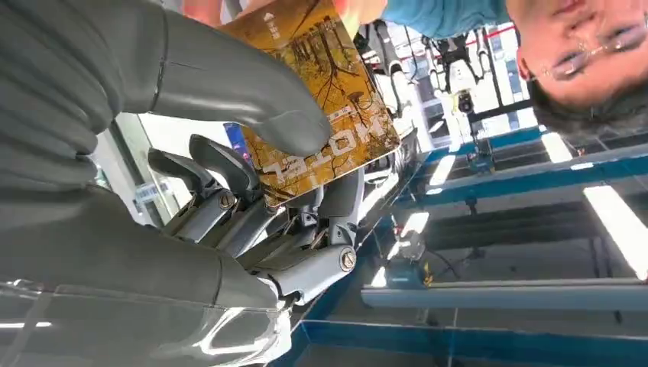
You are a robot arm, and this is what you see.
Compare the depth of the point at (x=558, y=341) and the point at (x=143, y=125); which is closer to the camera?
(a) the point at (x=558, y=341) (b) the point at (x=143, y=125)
a
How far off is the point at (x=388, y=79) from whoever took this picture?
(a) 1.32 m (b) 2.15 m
b
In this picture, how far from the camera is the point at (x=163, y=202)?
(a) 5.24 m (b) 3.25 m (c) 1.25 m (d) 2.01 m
b
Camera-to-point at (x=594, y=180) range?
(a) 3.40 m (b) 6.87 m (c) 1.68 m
a
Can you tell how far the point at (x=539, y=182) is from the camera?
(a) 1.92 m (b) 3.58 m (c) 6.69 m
b
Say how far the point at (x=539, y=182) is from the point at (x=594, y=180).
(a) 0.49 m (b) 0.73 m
a
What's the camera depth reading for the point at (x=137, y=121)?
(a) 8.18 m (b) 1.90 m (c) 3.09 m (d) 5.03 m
c
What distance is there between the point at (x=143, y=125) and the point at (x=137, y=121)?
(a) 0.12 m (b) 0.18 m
a
